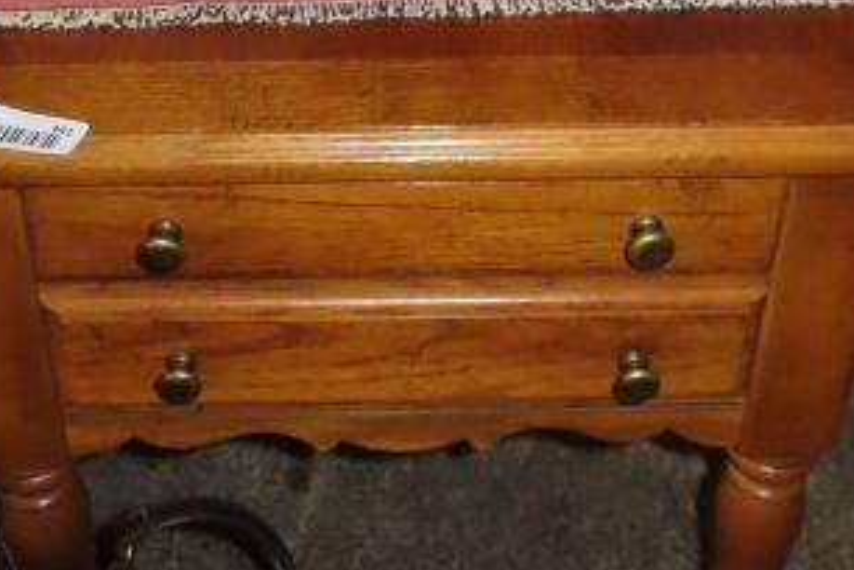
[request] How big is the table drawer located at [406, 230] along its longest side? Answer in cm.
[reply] 39.1
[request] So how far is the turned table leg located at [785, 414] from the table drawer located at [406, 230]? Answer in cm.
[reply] 25.9
